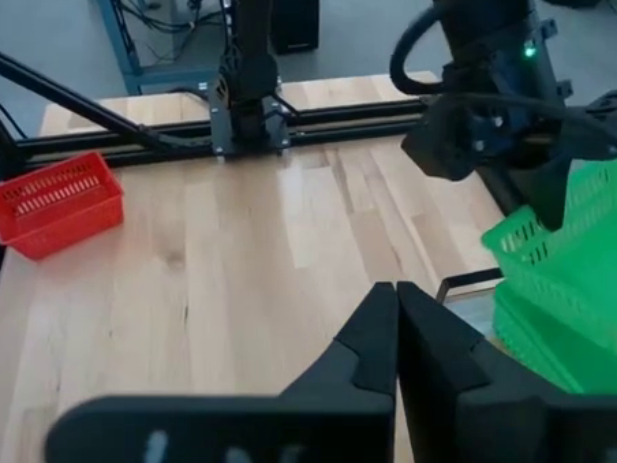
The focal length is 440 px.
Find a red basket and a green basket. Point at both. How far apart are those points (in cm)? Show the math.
Red basket: at (56, 205), depth: about 63.9 cm
Green basket: at (610, 273), depth: about 33.0 cm
Offset across the image: about 62.7 cm
Depth offset = 63.9 - 33.0 = 30.9 cm
Total distance = sqrt(offset across the image^2 + depth offset^2) = sqrt(62.7^2 + 30.9^2) = 69.9 cm
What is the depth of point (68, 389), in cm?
48.7
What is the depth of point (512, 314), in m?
0.343
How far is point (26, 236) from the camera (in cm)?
55.7
